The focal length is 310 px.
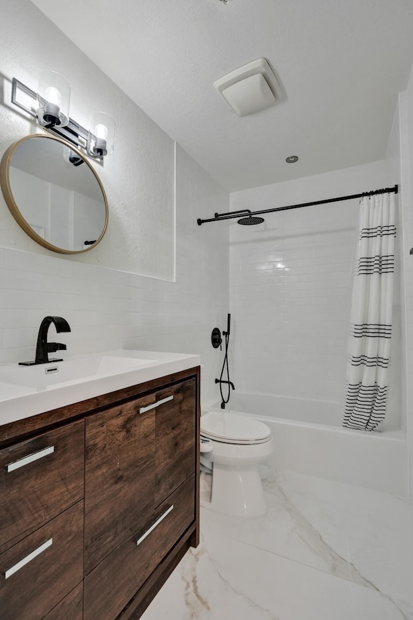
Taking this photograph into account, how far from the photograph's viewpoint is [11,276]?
1204mm

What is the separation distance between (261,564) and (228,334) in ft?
6.08

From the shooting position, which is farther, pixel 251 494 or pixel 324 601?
pixel 251 494

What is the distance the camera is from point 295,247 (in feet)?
9.84

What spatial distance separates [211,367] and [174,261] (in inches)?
41.0

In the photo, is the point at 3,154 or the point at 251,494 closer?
the point at 3,154

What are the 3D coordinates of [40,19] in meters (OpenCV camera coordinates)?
(-0.74, -1.29, 1.38)

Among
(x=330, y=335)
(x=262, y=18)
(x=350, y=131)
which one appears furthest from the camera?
(x=330, y=335)

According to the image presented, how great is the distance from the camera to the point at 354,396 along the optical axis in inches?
87.3

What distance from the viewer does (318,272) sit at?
2895mm

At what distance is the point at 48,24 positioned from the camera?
1.42m

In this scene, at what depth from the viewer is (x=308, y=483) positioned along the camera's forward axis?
6.88 ft

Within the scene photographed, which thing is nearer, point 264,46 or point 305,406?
point 264,46

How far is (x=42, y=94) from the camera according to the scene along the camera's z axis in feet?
4.31

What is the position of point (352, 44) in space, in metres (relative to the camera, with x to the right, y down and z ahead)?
(0.73, -1.34, 1.56)

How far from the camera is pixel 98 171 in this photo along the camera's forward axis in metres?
1.65

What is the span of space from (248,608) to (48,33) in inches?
101

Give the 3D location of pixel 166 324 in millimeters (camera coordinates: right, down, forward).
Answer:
(-275, 101, 2154)

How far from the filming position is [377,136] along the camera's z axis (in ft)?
7.60

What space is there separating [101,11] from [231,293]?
232 centimetres

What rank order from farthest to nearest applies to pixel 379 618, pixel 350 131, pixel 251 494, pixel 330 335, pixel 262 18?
pixel 330 335 > pixel 350 131 > pixel 251 494 > pixel 262 18 > pixel 379 618

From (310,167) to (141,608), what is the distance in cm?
313

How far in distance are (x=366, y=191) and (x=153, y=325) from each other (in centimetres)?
223
